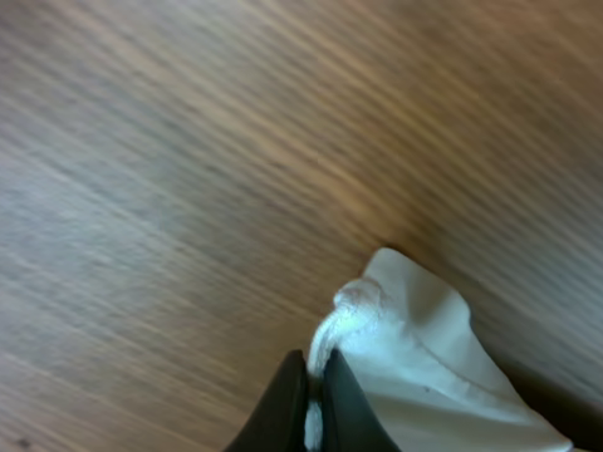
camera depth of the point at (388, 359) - 11.4 cm
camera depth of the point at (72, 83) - 10.4 cm
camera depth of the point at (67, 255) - 12.1 cm
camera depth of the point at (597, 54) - 9.0 cm
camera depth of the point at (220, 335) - 12.5 cm
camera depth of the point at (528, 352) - 11.7 cm
